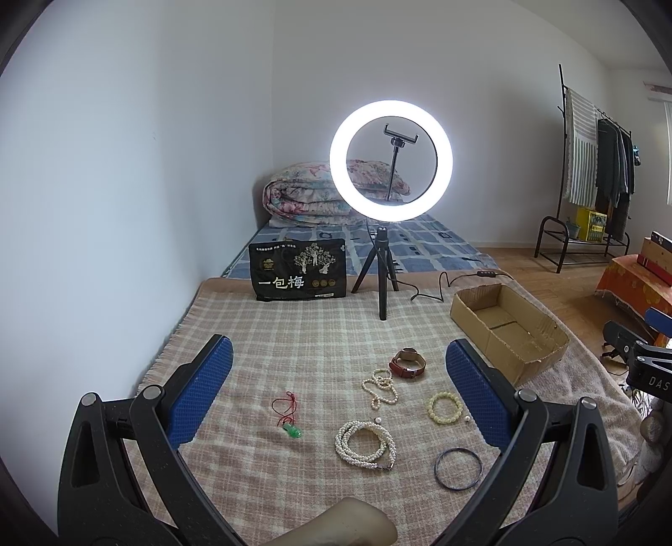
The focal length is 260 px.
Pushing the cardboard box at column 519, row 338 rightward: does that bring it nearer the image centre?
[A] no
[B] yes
[A]
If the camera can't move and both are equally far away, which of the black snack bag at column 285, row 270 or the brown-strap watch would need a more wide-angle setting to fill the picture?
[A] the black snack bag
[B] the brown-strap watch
[A]
